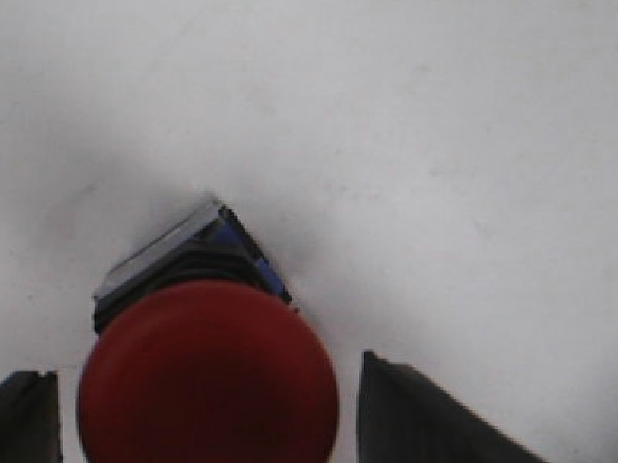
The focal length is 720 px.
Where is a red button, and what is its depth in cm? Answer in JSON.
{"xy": [208, 419], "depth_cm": 10.2}
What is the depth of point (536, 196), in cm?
17.7
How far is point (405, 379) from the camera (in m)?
0.107
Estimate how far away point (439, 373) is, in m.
0.185
